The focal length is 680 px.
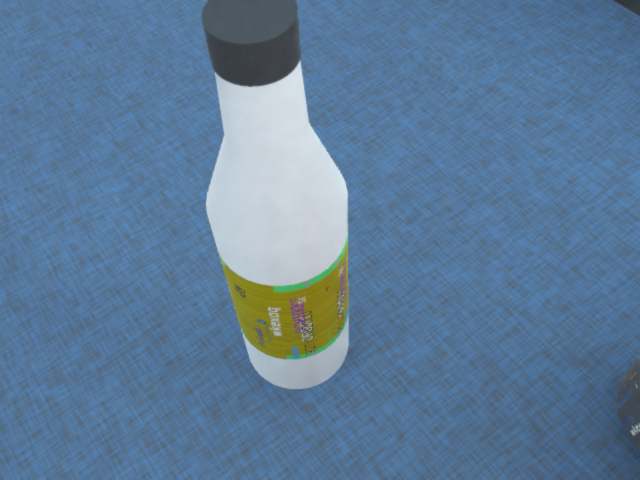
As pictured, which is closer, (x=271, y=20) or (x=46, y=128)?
(x=271, y=20)

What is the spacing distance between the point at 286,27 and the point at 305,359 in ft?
0.637

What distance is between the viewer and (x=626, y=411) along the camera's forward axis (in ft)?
1.154

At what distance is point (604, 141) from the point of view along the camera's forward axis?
1.572 ft

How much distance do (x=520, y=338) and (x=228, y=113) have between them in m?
0.244

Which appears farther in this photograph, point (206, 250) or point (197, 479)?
point (206, 250)

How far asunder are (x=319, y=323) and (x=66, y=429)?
0.532ft

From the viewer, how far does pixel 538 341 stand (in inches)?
15.52

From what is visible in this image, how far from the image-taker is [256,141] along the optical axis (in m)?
0.236

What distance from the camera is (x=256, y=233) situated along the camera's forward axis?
0.264 m

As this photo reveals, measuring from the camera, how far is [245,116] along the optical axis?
0.227m

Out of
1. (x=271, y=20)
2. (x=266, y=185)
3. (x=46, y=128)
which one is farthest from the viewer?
(x=46, y=128)

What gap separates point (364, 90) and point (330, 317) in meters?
0.243

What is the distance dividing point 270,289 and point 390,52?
31.2cm

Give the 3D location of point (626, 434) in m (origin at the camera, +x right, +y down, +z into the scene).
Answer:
(0.161, 0.102, 0.356)

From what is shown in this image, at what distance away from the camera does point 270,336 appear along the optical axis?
331 mm

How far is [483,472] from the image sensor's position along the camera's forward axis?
0.353 meters

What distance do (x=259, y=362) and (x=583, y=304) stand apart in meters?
0.197

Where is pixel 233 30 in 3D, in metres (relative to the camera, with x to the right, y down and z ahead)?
(-0.026, -0.064, 0.205)

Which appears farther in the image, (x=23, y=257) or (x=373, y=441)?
(x=23, y=257)

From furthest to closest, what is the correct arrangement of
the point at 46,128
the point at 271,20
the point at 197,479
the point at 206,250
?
1. the point at 46,128
2. the point at 206,250
3. the point at 197,479
4. the point at 271,20

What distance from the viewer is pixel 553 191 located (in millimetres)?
456

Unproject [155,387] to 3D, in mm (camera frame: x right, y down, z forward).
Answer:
(-94, 84, 387)
